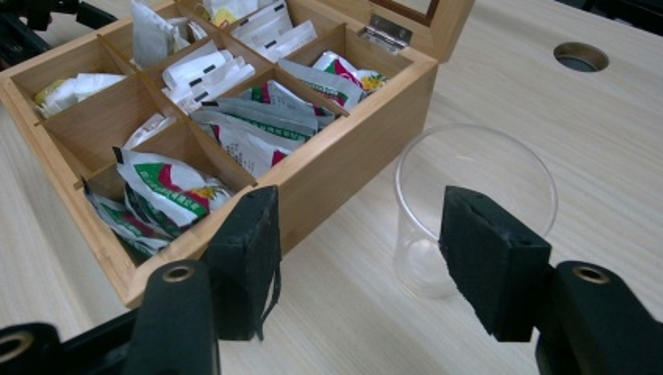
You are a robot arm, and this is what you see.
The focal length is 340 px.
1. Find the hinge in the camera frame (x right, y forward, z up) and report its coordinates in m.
(0.040, 0.250, 0.113)
